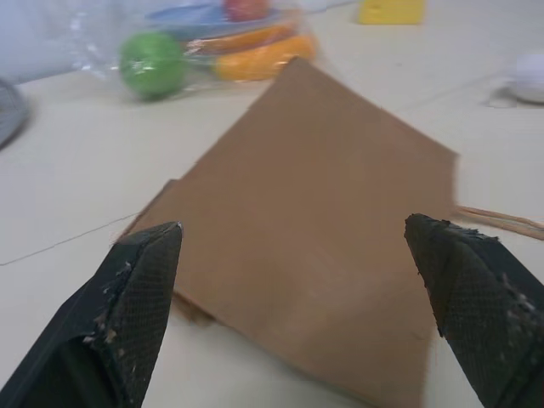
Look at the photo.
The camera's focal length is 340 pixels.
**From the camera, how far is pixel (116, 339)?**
about 0.06 m

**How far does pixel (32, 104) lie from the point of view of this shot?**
about 0.41 m

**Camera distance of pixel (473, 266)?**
about 0.07 m

